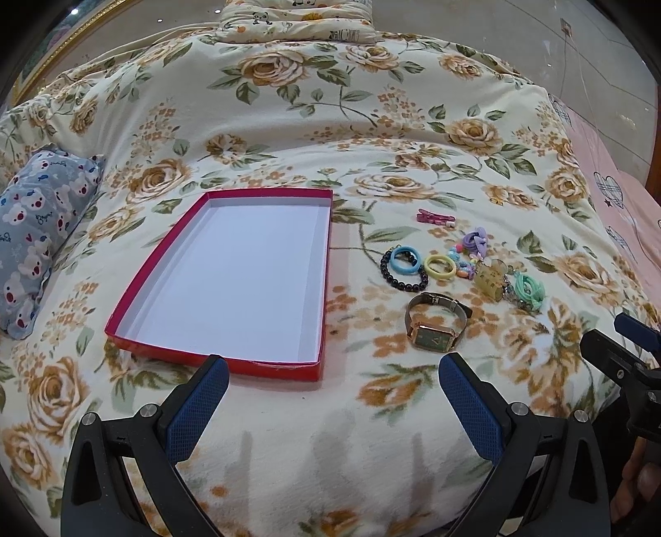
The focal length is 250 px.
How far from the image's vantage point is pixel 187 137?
466mm

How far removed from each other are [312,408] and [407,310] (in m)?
0.118

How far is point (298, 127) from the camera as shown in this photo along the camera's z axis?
530 millimetres

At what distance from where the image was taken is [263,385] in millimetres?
175

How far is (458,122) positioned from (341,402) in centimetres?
75.5

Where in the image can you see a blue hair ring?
[405, 261]

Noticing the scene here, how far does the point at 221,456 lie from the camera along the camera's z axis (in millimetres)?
126

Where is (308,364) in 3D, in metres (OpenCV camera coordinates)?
(-0.018, 0.055, 0.165)

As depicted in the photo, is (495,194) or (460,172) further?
(460,172)

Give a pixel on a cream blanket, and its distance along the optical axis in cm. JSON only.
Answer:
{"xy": [289, 124], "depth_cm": 52.0}

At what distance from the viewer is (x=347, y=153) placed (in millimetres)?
517

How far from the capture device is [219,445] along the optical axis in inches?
5.20

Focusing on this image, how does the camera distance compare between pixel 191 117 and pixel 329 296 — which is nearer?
pixel 329 296

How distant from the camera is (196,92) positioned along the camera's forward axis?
419 mm

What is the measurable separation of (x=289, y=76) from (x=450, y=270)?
582mm

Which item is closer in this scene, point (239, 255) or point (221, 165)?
point (239, 255)

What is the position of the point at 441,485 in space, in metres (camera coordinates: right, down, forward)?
(0.066, 0.126, 0.111)

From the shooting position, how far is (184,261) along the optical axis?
28.2cm

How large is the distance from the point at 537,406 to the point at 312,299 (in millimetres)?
232

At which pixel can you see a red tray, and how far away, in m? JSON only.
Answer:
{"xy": [234, 289], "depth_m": 0.252}
